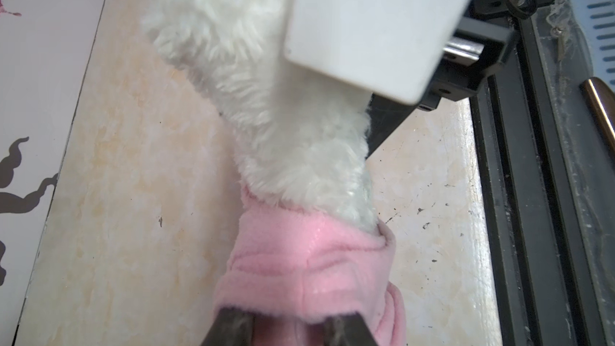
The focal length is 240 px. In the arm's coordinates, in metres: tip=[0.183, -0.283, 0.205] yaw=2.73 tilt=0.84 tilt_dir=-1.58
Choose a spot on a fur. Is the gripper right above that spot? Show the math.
Fur: at (215, 19)
Spot straight below the gripper: (283, 285)
Offset right in the image ≈ 0.005 m (measured in the arm's xy plane; from this camera angle, the point appears left of the landing spot)
Offset up in the image ≈ 0.068 m
Image right, in the arm's axes = (cos(yaw), sin(yaw)) = (cos(2.73), sin(2.73)) = (-0.916, 0.400)
Image up, in the arm's axes = (-sin(yaw), cos(yaw)) = (-0.400, -0.916)
Move = offset right × image right + offset up × image up = 0.005 × (-0.916, 0.400) + 0.068 × (-0.400, -0.916) = (-0.032, -0.060) m
New position = tip + move = (0.183, -0.283) + (-0.032, -0.060) = (0.151, -0.343) m
Length of the move = √((-0.032)² + (-0.060)²) = 0.068 m
Lined up (within 0.02 m)? 0.068 ≥ 0.02, so no
